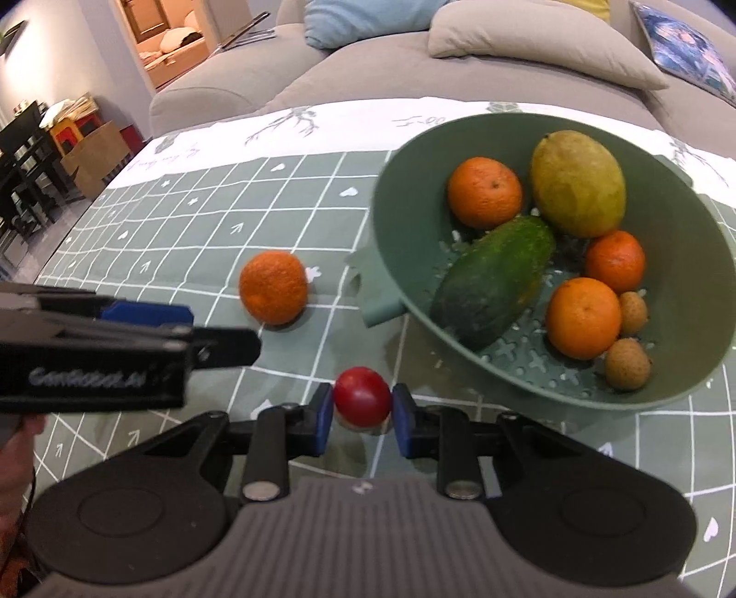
Depth estimate for pixel <372, 330>, please. Report lengths in cm. 20.6
Please tell me the depth of pixel <402, 325> as seen from the camera. Report lengths in cm. 20.3
Is the gap between the camera and pixel <120, 223> smaller than 23 cm? (Y/N) N.
Which is nearer to us in this shot, pixel <102, 243> or pixel <295, 377>? pixel <295, 377>
